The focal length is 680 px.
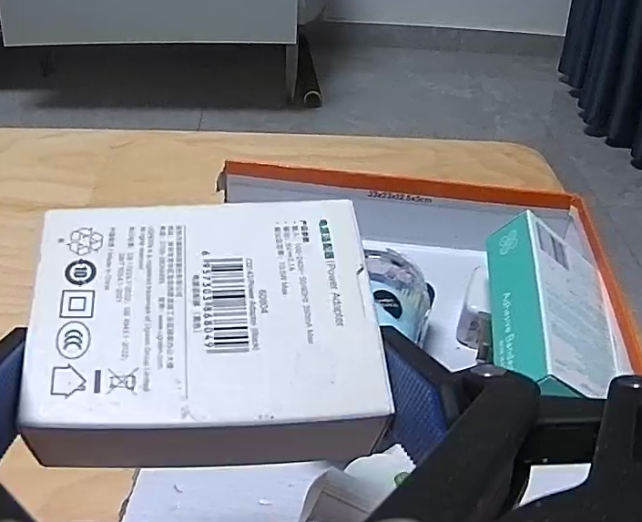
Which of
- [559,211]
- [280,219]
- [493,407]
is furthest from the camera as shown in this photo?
[559,211]

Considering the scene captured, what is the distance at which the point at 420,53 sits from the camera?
163.7 cm

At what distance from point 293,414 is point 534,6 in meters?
1.713

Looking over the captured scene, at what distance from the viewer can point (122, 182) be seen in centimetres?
44.7

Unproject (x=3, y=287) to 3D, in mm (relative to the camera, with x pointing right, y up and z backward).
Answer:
(-177, -18, -352)

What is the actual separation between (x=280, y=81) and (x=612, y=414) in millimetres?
1444

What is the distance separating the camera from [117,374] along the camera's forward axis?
114 millimetres

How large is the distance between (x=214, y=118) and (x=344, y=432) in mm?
1242

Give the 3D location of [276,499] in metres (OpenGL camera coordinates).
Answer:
(-0.015, -0.098, -0.265)

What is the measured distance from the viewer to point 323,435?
119mm

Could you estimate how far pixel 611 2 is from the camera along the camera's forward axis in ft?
4.005

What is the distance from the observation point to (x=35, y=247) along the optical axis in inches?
15.05

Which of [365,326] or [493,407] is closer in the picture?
[493,407]

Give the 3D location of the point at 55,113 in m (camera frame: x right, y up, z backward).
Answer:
(-0.542, 0.299, -1.290)

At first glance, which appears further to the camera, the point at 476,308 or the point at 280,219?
the point at 476,308

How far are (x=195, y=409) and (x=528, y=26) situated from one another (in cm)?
173.1

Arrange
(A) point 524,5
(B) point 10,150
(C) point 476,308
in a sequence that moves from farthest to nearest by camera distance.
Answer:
(A) point 524,5, (B) point 10,150, (C) point 476,308

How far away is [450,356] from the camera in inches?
13.19

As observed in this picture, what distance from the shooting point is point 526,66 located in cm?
162.6

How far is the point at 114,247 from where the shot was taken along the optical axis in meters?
0.131

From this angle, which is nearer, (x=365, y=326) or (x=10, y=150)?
(x=365, y=326)

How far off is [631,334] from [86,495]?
246 millimetres

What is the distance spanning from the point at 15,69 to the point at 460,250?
1380 mm
